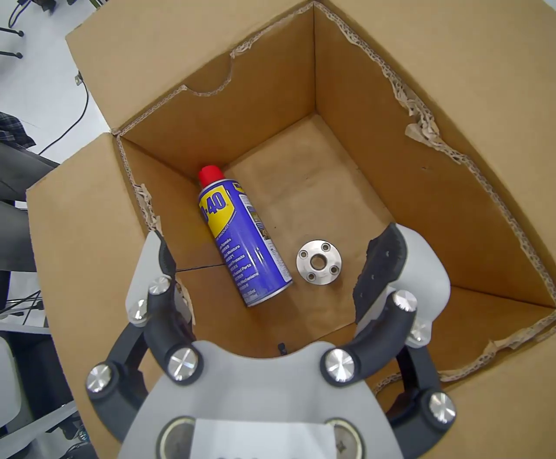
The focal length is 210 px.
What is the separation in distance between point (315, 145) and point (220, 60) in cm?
17.1

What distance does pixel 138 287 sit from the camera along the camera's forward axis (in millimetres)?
84

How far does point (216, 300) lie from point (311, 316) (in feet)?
0.458

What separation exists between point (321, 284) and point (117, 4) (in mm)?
394

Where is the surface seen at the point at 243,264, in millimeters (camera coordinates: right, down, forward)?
(-31, 50, 243)

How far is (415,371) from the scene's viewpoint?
0.066 m

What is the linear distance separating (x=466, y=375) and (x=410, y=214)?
0.155 metres

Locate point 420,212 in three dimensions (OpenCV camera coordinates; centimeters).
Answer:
(15.8, -0.8, 20.6)

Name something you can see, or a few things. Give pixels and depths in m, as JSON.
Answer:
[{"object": "box", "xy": [391, 86], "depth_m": 0.151}, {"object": "blue spray can", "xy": [242, 244], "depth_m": 0.245}]

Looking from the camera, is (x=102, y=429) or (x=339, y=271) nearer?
(x=102, y=429)

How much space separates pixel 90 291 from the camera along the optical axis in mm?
167

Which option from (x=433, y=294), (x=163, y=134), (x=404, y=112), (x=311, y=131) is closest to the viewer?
(x=433, y=294)

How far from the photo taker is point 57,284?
0.573 feet

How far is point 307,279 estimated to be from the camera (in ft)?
0.859

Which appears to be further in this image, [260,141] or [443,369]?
[260,141]

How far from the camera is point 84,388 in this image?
0.155 meters

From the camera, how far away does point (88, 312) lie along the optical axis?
0.537 feet

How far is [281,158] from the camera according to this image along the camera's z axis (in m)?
0.316
